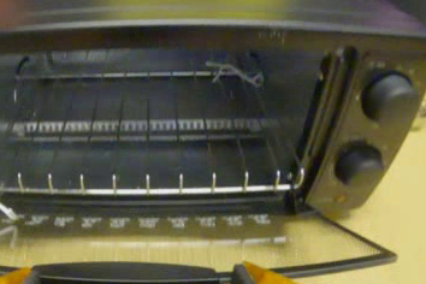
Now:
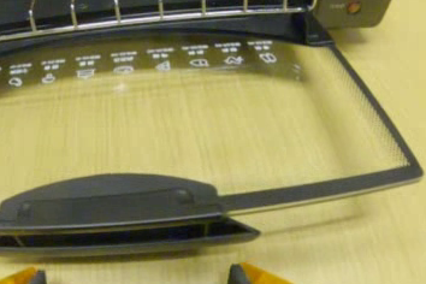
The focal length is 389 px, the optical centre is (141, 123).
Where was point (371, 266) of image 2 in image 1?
out of view
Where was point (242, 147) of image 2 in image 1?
out of view
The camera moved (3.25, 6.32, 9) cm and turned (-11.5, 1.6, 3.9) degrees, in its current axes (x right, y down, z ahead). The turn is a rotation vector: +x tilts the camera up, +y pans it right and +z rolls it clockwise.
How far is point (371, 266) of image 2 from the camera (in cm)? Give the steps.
Match in image 1: out of view, so can't triangulate
Depth ≈ 13.5 cm
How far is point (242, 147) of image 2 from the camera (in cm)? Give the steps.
Match in image 1: out of view, so can't triangulate
Depth ≈ 17.8 cm
